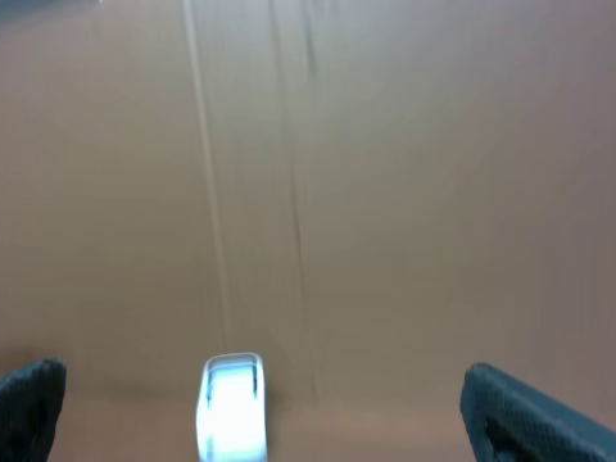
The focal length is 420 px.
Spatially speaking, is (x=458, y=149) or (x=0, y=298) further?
(x=0, y=298)

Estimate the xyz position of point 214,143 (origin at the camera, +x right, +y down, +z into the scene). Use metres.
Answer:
(-0.151, -0.143, 0.665)

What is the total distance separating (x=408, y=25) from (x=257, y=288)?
442 millimetres

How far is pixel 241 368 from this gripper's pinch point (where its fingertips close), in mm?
557

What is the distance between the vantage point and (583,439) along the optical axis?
0.216 ft

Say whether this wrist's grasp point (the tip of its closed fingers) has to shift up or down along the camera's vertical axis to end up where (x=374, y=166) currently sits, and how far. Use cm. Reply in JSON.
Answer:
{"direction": "up", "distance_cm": 12.8}

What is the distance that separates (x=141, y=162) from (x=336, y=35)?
38.0cm

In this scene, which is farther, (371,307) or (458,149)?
(371,307)

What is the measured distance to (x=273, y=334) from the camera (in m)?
0.670

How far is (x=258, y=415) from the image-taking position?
532 millimetres

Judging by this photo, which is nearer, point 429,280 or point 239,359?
point 429,280

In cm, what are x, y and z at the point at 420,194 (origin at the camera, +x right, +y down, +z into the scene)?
(15.5, -5.1, 60.1)

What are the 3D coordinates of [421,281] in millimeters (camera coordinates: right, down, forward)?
(160, 72, 613)

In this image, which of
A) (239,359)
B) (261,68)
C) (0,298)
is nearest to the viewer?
(261,68)

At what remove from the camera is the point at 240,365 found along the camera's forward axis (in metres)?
0.629

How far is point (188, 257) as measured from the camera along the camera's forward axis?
0.693 metres

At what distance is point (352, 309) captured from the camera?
639mm

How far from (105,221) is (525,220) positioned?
670 mm

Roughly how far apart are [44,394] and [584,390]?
67.1 centimetres

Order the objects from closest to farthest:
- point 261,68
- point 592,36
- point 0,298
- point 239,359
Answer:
point 592,36 → point 261,68 → point 239,359 → point 0,298

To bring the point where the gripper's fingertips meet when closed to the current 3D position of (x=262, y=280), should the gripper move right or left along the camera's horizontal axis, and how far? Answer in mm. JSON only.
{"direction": "left", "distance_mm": 64}

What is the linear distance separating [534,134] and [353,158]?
231 millimetres

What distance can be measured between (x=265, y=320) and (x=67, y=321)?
0.413 meters

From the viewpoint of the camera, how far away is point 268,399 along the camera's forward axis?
68.2cm

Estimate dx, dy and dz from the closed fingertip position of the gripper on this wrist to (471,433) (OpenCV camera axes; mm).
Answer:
(46, 10, 1)

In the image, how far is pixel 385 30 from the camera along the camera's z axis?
0.590m

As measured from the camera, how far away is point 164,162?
688mm
